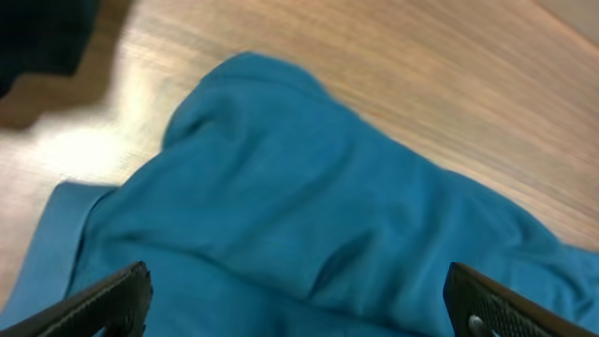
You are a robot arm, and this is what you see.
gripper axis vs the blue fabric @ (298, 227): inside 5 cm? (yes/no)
no
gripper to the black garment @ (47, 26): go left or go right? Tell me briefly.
Pretty sure it's left.
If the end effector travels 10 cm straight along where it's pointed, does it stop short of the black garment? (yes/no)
yes
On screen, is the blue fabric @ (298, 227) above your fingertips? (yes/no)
Yes.
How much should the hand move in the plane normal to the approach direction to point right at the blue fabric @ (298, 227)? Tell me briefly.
It's 0.1 cm left and 9.4 cm down.
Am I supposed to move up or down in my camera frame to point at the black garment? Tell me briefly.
Shift up, then it points at the black garment.
